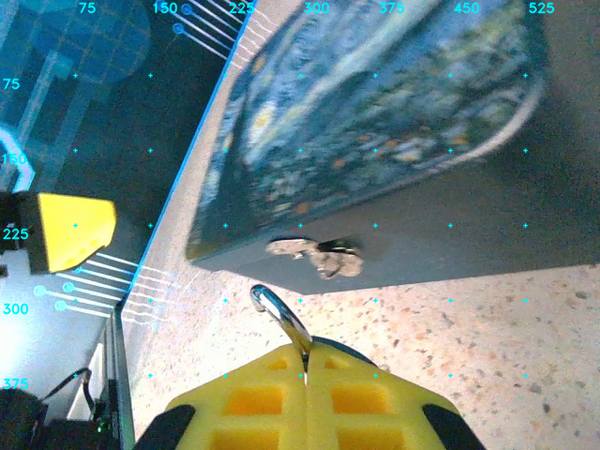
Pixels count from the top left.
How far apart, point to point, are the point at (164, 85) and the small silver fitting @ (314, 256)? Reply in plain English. Roughly 642 mm.
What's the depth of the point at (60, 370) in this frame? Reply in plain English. About 683 mm from the camera.
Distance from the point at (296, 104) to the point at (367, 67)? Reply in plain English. approx 39 mm
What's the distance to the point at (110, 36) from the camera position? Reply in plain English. The camera is 610 mm from the point at (110, 36).
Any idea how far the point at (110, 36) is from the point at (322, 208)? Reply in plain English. It's about 682 mm.
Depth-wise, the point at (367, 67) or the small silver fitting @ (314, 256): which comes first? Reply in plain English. It looks like the point at (367, 67) is nearer.
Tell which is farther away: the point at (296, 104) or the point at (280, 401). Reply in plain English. The point at (296, 104) is the more distant one.
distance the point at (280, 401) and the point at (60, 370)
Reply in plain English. That's roughly 796 mm.
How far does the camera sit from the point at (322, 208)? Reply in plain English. 103 mm or so.
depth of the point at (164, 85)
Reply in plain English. Its depth is about 665 mm.
